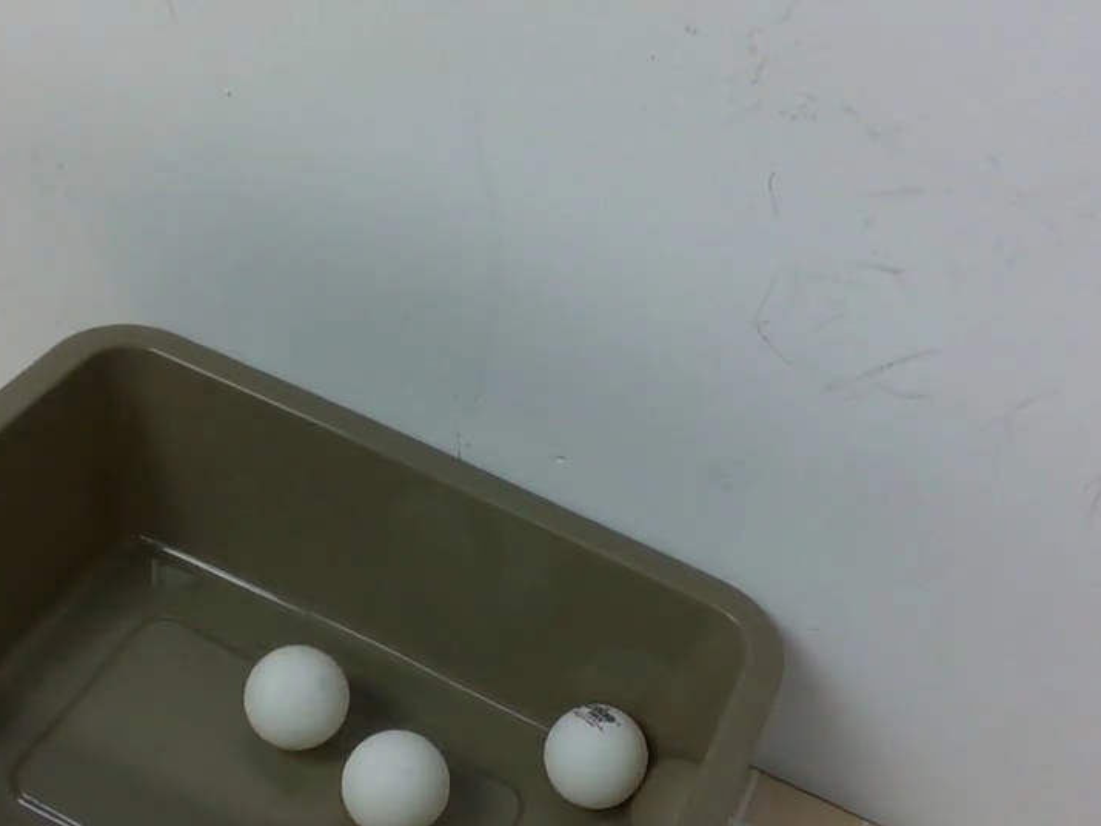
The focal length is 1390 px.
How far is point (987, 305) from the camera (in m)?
0.41
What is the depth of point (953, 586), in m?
0.48
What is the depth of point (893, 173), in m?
0.40
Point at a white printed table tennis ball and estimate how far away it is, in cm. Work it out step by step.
Position in the image: (398, 772)
Edge pixels: (342, 785), (448, 785)
Size in the image = 448 − 342 = 106 px
Physical size ≈ 3.9 cm
Distance from the camera = focal length × physical size / size in the image = 1390 × 3.9 / 106 = 51.1 cm
